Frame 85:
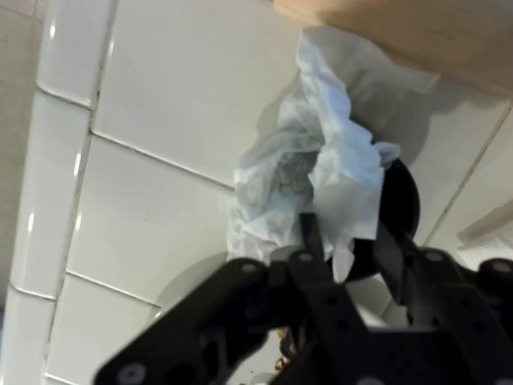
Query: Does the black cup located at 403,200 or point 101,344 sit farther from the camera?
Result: Point 101,344.
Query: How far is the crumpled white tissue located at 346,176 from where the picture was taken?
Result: About 14.1 cm.
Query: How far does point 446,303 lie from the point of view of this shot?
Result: About 9.4 cm.
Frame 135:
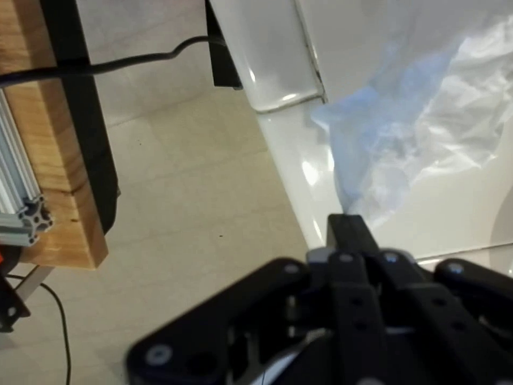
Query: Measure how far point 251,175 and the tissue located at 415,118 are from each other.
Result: About 116.1 cm.
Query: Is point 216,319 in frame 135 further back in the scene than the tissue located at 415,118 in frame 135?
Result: No.
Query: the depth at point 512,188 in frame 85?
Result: About 22.4 cm.
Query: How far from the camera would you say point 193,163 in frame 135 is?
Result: About 135.2 cm.
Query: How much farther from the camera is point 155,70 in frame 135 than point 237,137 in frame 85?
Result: 96.8 cm.
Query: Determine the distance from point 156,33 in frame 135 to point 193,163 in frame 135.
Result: About 42.0 cm.
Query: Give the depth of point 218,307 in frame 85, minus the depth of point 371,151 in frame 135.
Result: -6.9 cm.
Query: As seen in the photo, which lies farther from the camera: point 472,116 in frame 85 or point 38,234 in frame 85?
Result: Point 38,234 in frame 85.
